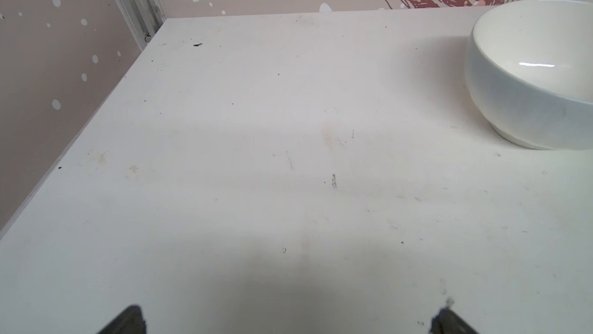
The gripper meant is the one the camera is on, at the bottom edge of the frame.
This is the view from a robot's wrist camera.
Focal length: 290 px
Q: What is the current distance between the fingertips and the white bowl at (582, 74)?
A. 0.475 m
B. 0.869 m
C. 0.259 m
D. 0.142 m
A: C. 0.259 m
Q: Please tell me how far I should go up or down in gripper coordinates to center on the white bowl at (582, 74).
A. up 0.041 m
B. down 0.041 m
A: A. up 0.041 m
